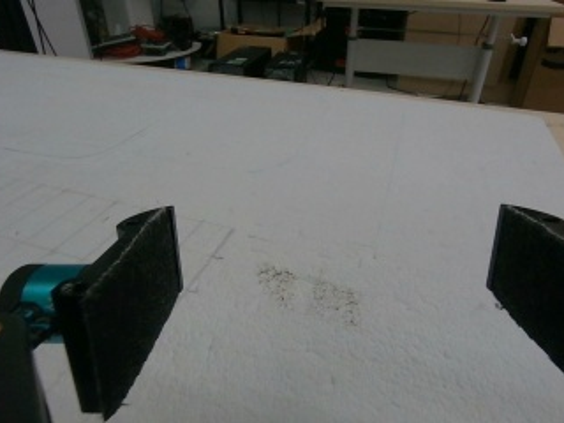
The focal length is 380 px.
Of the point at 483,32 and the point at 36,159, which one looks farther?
the point at 483,32

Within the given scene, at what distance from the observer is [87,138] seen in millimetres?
309

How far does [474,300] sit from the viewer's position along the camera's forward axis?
0.17 metres

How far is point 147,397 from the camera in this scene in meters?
0.13

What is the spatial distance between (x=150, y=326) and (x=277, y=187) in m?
0.17

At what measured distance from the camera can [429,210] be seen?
0.732 feet

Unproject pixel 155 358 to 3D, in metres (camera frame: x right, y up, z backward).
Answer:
(-0.047, -0.055, -0.144)

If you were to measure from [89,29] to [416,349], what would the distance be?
2.79 metres

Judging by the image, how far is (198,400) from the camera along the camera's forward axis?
5.12 inches

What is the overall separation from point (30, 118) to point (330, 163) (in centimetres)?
27.1

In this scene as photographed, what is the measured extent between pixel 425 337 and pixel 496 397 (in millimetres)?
30

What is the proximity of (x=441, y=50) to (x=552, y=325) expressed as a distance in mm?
1958

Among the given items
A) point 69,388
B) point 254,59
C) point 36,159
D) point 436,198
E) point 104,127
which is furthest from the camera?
point 254,59

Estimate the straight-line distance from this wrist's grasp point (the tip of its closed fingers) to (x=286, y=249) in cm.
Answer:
8.5

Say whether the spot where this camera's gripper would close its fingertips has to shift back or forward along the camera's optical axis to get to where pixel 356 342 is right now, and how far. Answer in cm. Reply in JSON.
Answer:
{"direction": "forward", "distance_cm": 3.6}

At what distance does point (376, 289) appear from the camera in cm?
17.2

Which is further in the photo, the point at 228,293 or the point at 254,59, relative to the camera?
the point at 254,59

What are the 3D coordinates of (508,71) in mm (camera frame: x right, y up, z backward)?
(1281, 792, -2110)

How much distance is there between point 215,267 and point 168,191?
0.261 ft

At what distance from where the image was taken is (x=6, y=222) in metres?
0.21

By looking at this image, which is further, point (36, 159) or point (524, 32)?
point (524, 32)

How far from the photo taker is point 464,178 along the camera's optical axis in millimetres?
253

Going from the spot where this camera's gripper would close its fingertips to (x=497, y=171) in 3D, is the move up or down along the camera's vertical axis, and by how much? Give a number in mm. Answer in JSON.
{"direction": "up", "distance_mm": 34}

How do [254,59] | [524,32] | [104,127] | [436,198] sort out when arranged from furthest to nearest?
[524,32], [254,59], [104,127], [436,198]

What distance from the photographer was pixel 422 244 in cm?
19.8

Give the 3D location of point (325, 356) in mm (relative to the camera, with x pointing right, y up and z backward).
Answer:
(16, -55, -143)

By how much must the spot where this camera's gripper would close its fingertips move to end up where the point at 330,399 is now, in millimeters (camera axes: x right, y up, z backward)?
(4, -58, -18)
